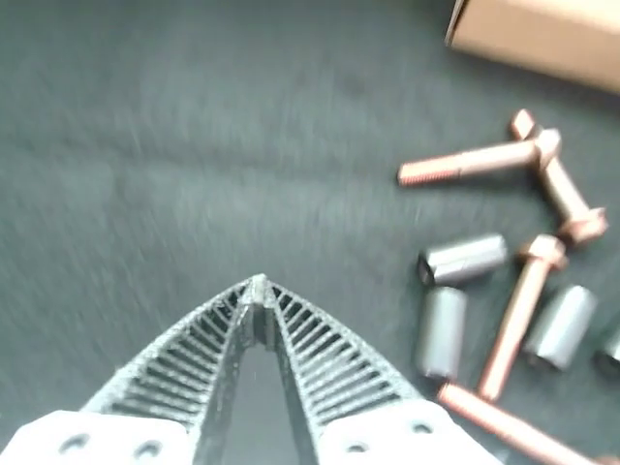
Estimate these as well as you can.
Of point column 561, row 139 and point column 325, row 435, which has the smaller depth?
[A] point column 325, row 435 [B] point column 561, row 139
[A]
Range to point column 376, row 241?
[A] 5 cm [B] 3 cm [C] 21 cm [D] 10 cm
[C]
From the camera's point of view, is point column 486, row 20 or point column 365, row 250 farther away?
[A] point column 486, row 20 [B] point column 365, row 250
[A]
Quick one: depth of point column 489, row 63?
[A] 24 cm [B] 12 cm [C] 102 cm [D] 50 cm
[A]
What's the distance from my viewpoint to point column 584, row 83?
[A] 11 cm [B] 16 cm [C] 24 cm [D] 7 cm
[C]
